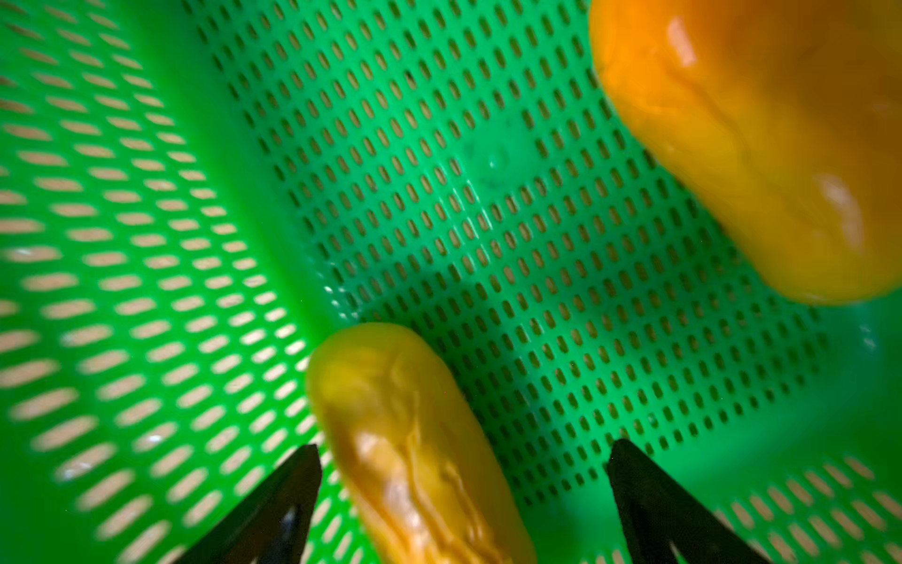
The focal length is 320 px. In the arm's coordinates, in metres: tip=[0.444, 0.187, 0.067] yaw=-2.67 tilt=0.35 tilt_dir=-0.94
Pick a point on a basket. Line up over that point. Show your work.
Basket: pixel (274, 171)
Spot straight below the gripper: (465, 382)
Error right in the image: about -0.085 m
Error up in the image: about 0.089 m
Image right, in the arm's axes = (cos(yaw), sin(yaw)) = (cos(-2.67), sin(-2.67)) = (-0.891, -0.454)
Image up, in the arm's axes = (-sin(yaw), cos(yaw)) = (0.454, -0.891)
Move = error right * image right + error up * image up = -0.085 * (-0.891, -0.454) + 0.089 * (0.454, -0.891) = (0.116, -0.041) m
New position = tip + move = (0.444, 0.187) + (0.116, -0.041) = (0.560, 0.146) m
Length of the move = sqrt(0.116^2 + (-0.041)^2) = 0.123 m
Lined up to begin with (within 0.02 m)? 0.123 >= 0.02, so no
